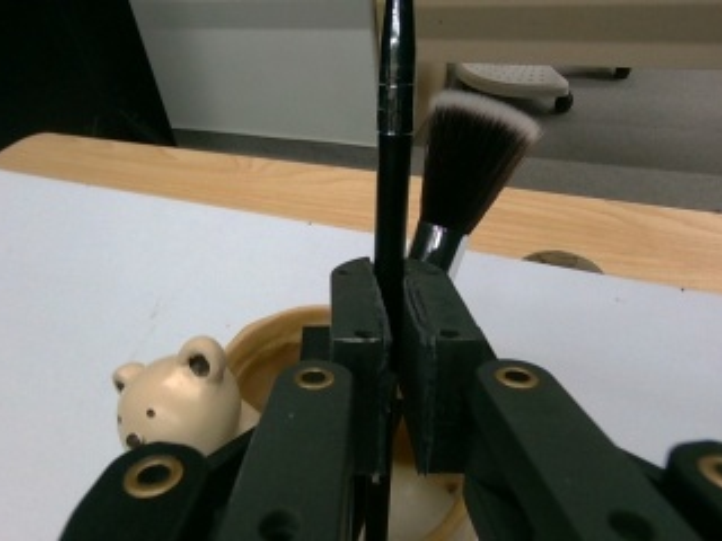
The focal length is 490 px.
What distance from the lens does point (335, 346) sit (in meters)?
0.079

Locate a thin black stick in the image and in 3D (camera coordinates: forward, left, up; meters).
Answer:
[393, 136], at (0.090, -0.006, 0.025)

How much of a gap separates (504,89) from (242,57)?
2.806 feet

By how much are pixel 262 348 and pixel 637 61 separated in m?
1.276

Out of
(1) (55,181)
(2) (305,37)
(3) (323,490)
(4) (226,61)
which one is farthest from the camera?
(4) (226,61)

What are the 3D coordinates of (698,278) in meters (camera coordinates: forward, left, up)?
(0.265, -0.179, -0.004)

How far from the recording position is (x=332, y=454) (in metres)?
0.057

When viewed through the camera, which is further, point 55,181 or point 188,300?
point 55,181

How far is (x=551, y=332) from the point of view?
22.6cm

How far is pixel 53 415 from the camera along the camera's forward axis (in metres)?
0.218

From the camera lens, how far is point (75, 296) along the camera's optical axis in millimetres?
279

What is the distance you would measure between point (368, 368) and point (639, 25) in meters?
1.283

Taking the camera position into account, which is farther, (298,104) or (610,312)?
(298,104)

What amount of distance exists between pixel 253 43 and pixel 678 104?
52.89 inches

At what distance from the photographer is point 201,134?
5.283 ft

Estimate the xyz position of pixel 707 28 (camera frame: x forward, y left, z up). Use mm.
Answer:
(1029, -711, 499)

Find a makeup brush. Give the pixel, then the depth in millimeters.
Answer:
(468,145), 90 millimeters

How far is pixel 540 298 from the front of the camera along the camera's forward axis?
0.794 ft

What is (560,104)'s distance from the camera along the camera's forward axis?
1.677 m
